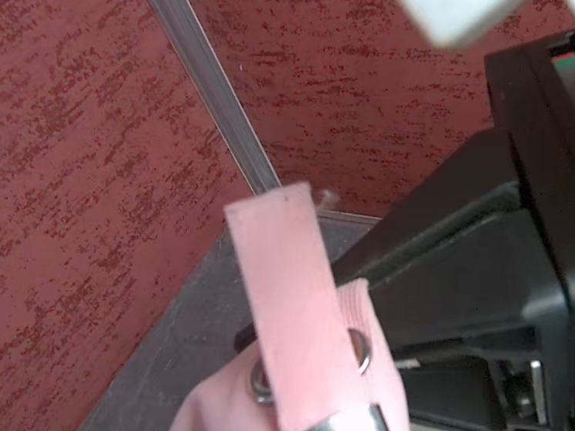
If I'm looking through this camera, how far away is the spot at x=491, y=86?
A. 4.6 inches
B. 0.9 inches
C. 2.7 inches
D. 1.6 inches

A

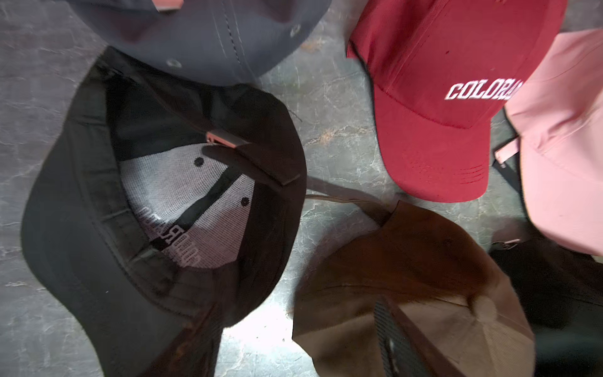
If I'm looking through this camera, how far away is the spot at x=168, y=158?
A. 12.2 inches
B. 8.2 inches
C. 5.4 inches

B

